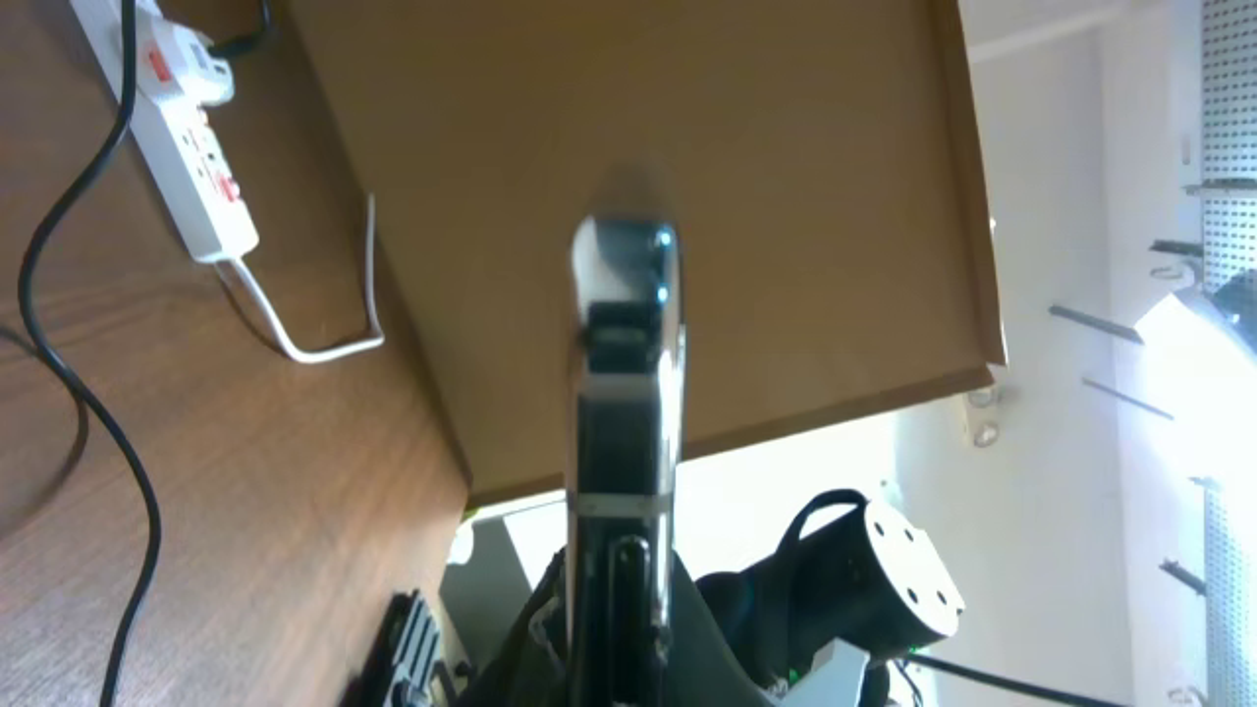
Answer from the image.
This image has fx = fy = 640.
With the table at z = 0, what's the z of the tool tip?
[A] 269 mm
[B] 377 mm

A

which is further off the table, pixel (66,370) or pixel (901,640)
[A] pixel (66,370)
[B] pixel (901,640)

B

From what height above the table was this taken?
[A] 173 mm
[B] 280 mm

B

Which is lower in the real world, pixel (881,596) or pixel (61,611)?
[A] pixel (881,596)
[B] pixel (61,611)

B

